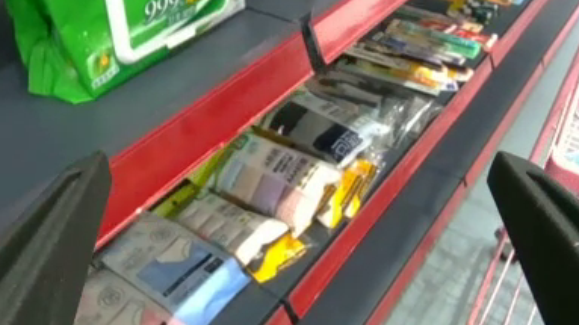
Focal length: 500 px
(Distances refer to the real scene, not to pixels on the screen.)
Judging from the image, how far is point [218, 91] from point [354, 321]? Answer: 0.863 m
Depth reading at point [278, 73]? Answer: 0.400 m
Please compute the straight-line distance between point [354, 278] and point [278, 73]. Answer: 0.855 m
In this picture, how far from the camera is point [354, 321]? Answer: 1.092 m
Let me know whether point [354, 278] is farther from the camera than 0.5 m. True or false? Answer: true
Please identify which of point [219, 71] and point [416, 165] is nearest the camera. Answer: point [219, 71]
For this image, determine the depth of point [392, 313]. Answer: 1.247 m
